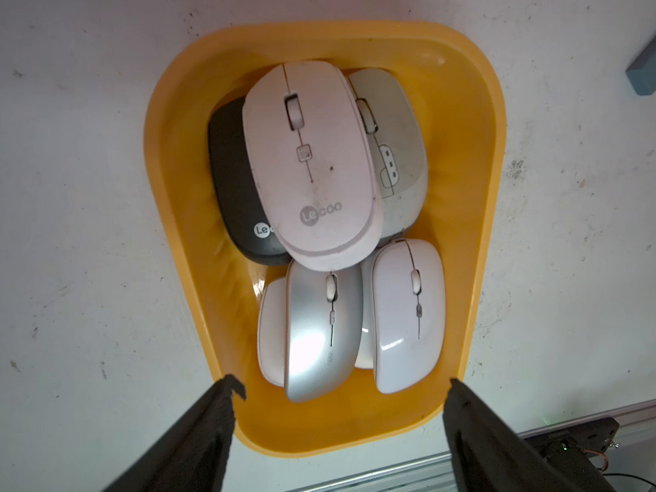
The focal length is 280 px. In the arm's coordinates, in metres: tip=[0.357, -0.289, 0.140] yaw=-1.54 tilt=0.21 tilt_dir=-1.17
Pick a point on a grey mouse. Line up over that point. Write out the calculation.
Grey mouse: at (324, 294)
Where the gripper would land: (311, 276)
Error right in the picture ≈ 0.008 m
Error up in the picture ≈ -0.011 m
Picture right, in the arm's axes = (cos(yaw), sin(yaw)) = (cos(-1.54), sin(-1.54)) = (0.031, -1.000)
Picture up, in the arm's axes = (-sin(yaw), cos(yaw)) = (1.000, 0.031)
Move = error right * picture right + error up * picture up = 0.008 * (0.031, -1.000) + (-0.011) * (1.000, 0.031) = (-0.011, -0.008) m
Goal = tip + move = (0.357, -0.289) + (-0.011, -0.008) = (0.346, -0.297) m
Length of the move = sqrt((-0.011)^2 + (-0.008)^2) = 0.014 m
Lined up already (within 0.02 m)? 0.014 < 0.02, so yes
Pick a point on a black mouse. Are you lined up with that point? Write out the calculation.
Black mouse: at (253, 238)
Where the gripper would land: (311, 276)
Error right in the picture ≈ -0.032 m
Error up in the picture ≈ 0.022 m
Picture right, in the arm's axes = (cos(yaw), sin(yaw)) = (cos(-1.54), sin(-1.54)) = (0.031, -1.000)
Picture up, in the arm's axes = (-sin(yaw), cos(yaw)) = (1.000, 0.031)
Move = error right * picture right + error up * picture up = -0.032 * (0.031, -1.000) + 0.022 * (1.000, 0.031) = (0.021, 0.033) m
Goal = tip + move = (0.357, -0.289) + (0.021, 0.033) = (0.378, -0.256) m
Length of the move = sqrt(0.021^2 + 0.033^2) = 0.039 m
Lined up (within 0.02 m)? 0.039 >= 0.02, so no
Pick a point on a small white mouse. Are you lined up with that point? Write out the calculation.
Small white mouse: at (409, 291)
Where the gripper would land: (311, 276)
Error right in the picture ≈ 0.063 m
Error up in the picture ≈ -0.013 m
Picture right, in the arm's axes = (cos(yaw), sin(yaw)) = (cos(-1.54), sin(-1.54)) = (0.031, -1.000)
Picture up, in the arm's axes = (-sin(yaw), cos(yaw)) = (1.000, 0.031)
Move = error right * picture right + error up * picture up = 0.063 * (0.031, -1.000) + (-0.013) * (1.000, 0.031) = (-0.011, -0.063) m
Goal = tip + move = (0.357, -0.289) + (-0.011, -0.063) = (0.346, -0.352) m
Length of the move = sqrt((-0.011)^2 + (-0.063)^2) = 0.064 m
Lined up (within 0.02 m)? 0.064 >= 0.02, so no
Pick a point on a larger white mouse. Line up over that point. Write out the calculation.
Larger white mouse: at (308, 151)
Where the gripper would land: (311, 276)
Error right in the picture ≈ 0.000 m
Error up in the picture ≈ 0.071 m
Picture right, in the arm's axes = (cos(yaw), sin(yaw)) = (cos(-1.54), sin(-1.54)) = (0.031, -1.000)
Picture up, in the arm's axes = (-sin(yaw), cos(yaw)) = (1.000, 0.031)
Move = error right * picture right + error up * picture up = 0.000 * (0.031, -1.000) + 0.071 * (1.000, 0.031) = (0.071, 0.002) m
Goal = tip + move = (0.357, -0.289) + (0.071, 0.002) = (0.428, -0.287) m
Length of the move = sqrt(0.071^2 + 0.002^2) = 0.071 m
Lined up already (within 0.02 m)? 0.071 >= 0.02, so no
